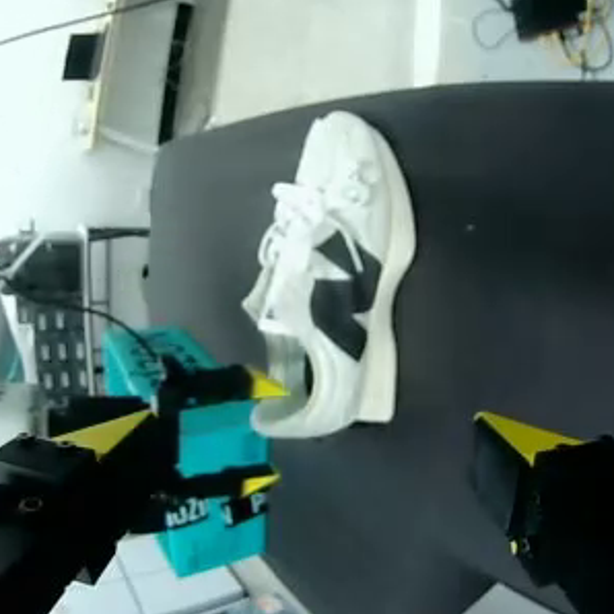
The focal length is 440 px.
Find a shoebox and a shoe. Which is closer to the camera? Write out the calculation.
Shoebox: at (217, 437), depth ~ 51.8 cm
Shoe: at (340, 237), depth ~ 34.8 cm
Comparison: 34.8 < 51.8
Answer: shoe
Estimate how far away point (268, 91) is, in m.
2.049
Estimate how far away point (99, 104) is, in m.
2.309
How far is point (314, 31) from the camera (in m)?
1.750
